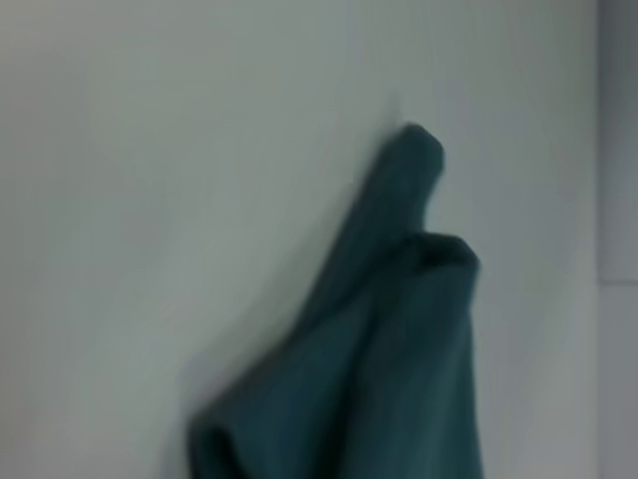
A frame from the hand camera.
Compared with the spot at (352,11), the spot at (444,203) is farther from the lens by 4.8 inches.
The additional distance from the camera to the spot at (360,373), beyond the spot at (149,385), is 2.9 inches.
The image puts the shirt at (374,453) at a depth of 9.8 inches.
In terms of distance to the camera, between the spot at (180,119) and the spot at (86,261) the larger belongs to the spot at (180,119).
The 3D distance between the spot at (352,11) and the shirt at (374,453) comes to 5.1 inches.
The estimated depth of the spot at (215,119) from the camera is 8.7 inches.
